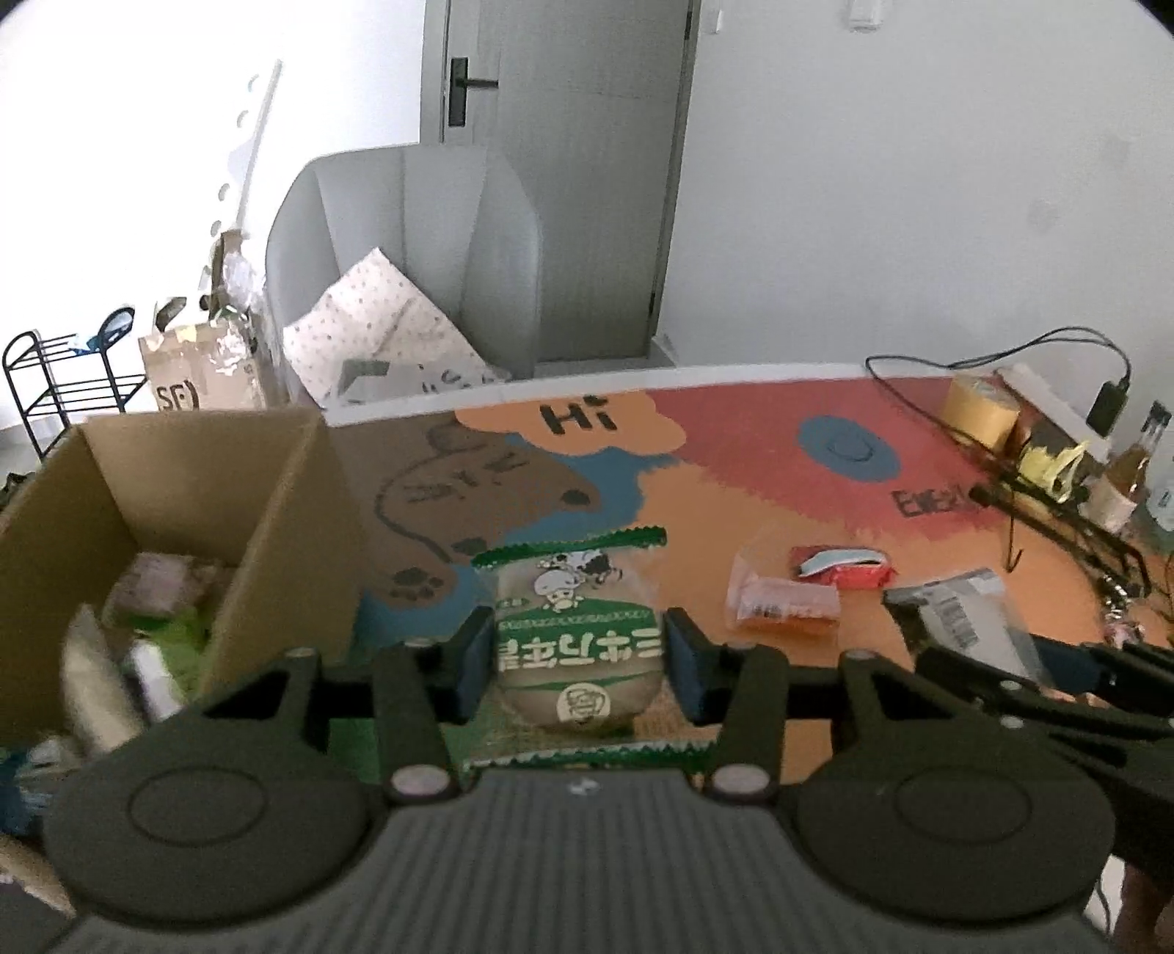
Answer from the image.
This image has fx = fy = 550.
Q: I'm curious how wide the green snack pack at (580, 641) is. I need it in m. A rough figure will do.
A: 0.04
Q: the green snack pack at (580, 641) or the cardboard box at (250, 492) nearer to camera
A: green snack pack
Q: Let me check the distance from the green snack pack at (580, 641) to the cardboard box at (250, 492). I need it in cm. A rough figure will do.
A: 18
